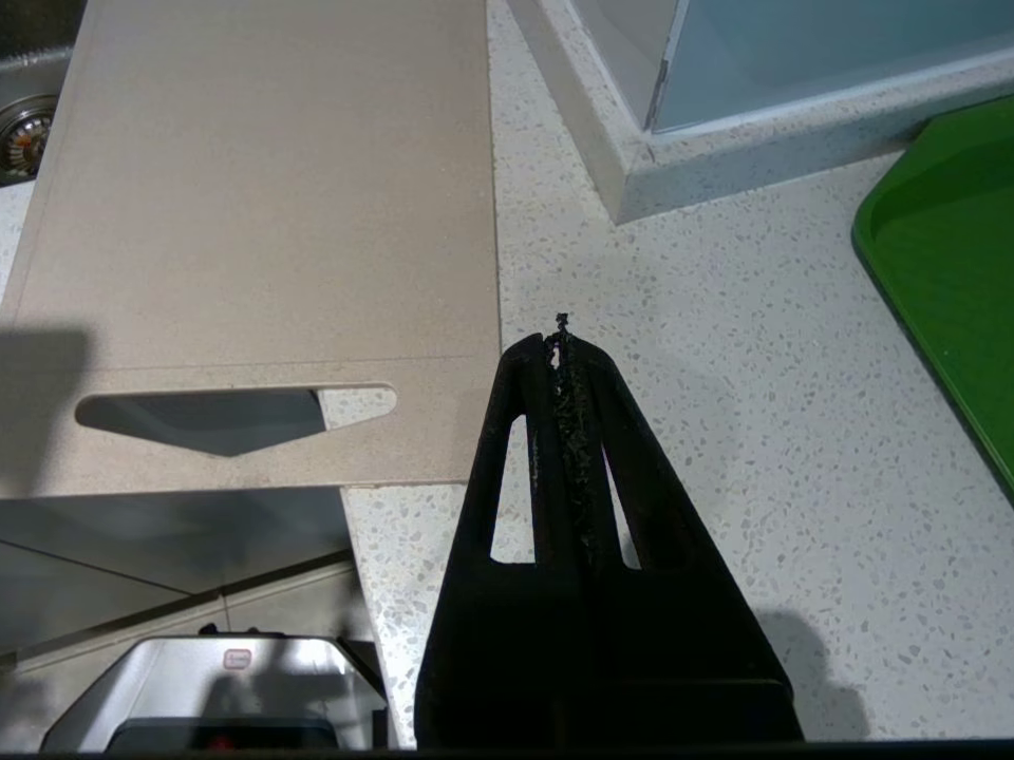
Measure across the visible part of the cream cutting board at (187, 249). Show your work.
Physical size ≈ 25.2 cm
Opposite edges: (17, 249), (495, 249)
Apparent size = 495 − 17 = 478 px
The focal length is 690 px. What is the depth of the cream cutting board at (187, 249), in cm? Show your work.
Distance = focal length × physical size ÷ apparent size = 690 × 25.2 ÷ 478 = 36.4 cm
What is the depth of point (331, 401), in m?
0.324
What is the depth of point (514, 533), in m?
0.277
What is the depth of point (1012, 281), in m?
0.348
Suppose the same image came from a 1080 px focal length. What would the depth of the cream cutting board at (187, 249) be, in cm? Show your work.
Distance = focal length × physical size ÷ apparent size = 1080 × 25.2 ÷ 478 = 56.9 cm
